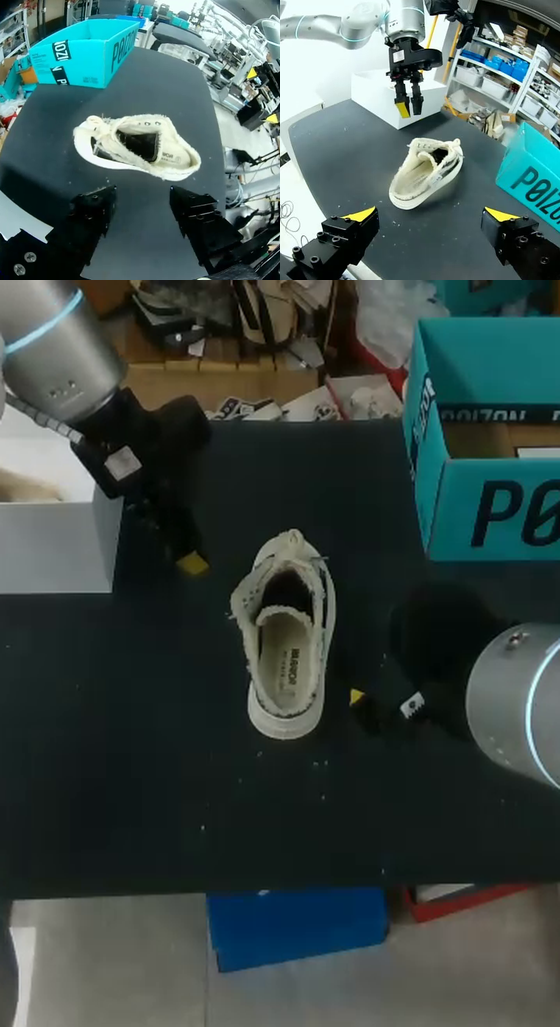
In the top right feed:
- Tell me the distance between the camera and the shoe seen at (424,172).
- 357 mm.
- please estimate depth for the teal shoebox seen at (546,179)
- 307 mm.
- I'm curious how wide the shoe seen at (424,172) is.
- 124 mm.
